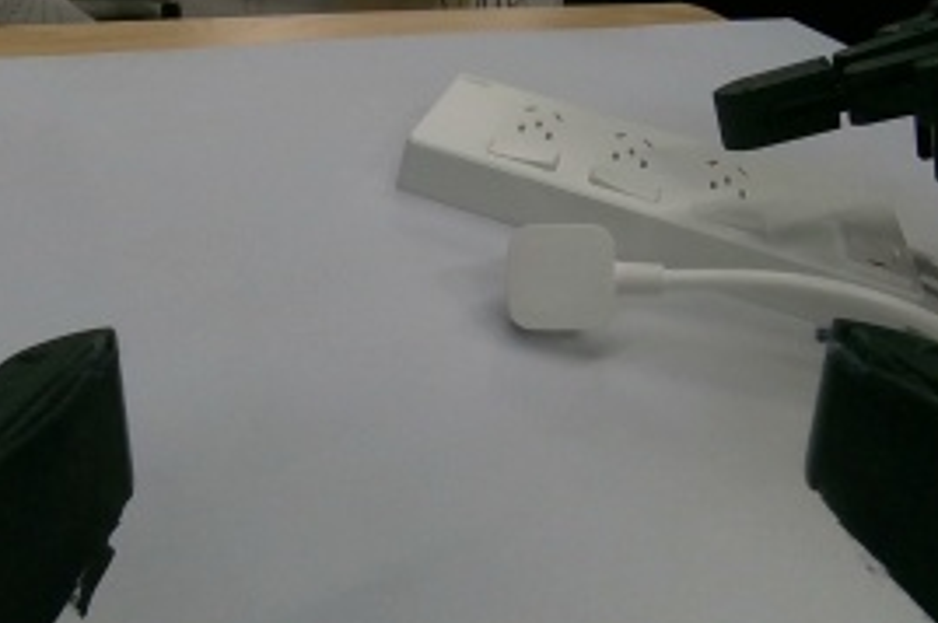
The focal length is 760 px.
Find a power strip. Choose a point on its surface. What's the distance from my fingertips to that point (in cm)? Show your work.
Where the fingertips would meet: at (453, 362), depth: about 11.4 cm
Power strip: at (519, 159), depth: about 32.2 cm
Ahead = object depth - fingertip depth = 32.2 - 11.4 = 20.8 cm
Right of the fingertips: about 4.6 cm
Down from the fingertips: about -7.2 cm
Straight-line distance = sqrt(ahead^2 + right^2 + down^2) = sqrt(20.8^2 + 4.6^2 + (-7.2)^2) = 22.5 cm
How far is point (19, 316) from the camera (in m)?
0.241
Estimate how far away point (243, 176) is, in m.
0.325
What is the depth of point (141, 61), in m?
0.398
